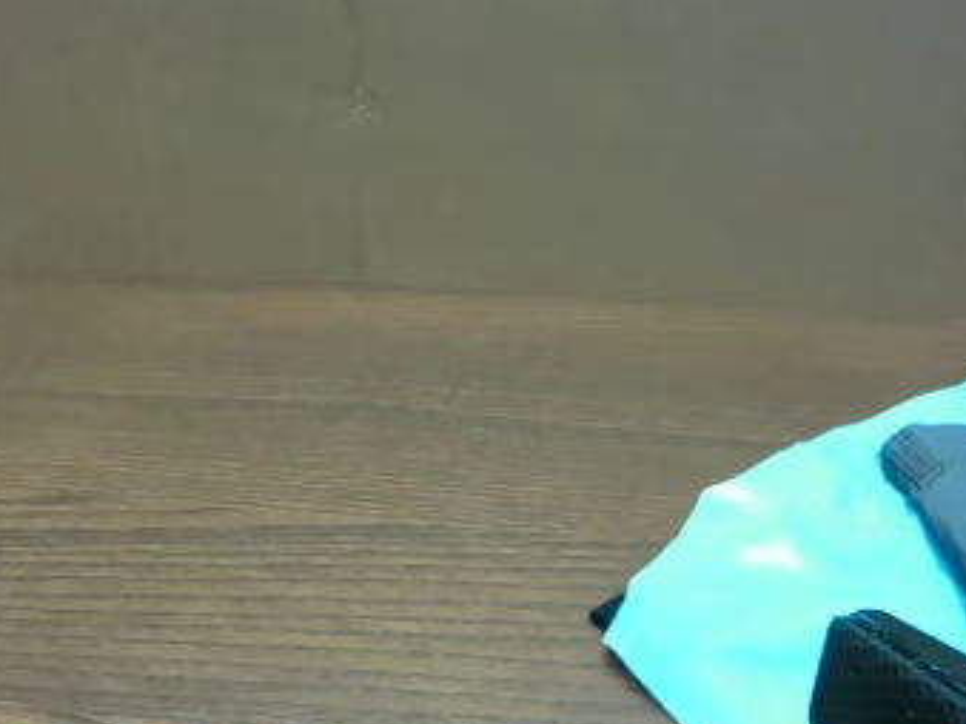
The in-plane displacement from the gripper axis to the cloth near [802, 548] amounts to 167 mm right and 169 mm down.
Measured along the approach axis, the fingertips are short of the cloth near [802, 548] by 230 mm.
